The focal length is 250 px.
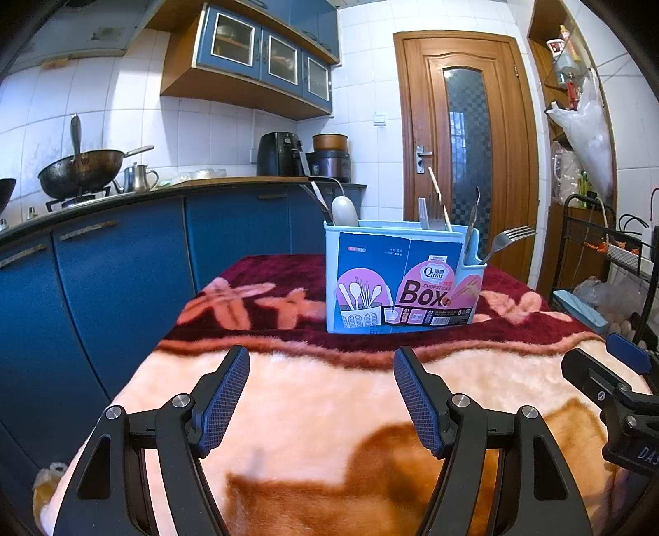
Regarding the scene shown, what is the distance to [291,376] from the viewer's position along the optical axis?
0.205 metres

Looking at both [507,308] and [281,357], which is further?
[507,308]

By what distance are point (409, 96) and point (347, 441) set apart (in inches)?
68.61

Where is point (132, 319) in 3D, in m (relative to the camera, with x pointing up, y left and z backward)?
(-0.095, 0.483, -0.504)

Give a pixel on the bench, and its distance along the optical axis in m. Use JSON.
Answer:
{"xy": [313, 396], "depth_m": 0.184}

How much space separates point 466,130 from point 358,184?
0.774 m

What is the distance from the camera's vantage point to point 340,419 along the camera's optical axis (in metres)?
0.161

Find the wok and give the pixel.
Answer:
[82,167]

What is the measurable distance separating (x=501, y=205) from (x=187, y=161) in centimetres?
172.5

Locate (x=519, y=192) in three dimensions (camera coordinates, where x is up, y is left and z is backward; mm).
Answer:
(521, -1139, -1093)

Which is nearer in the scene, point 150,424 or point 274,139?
point 150,424

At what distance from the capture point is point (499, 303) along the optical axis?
0.329 metres

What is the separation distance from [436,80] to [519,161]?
0.707m

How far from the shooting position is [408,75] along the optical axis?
3.797 feet

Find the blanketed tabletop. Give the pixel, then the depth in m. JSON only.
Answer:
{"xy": [329, 412], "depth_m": 0.167}

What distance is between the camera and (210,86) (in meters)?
0.834

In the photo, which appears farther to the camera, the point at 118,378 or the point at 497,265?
the point at 497,265

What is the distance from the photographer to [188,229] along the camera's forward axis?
0.623 m

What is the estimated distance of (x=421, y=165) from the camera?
1.354 meters

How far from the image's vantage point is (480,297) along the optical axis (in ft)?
1.120

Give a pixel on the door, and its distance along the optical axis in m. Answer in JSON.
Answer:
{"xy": [465, 156], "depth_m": 1.204}
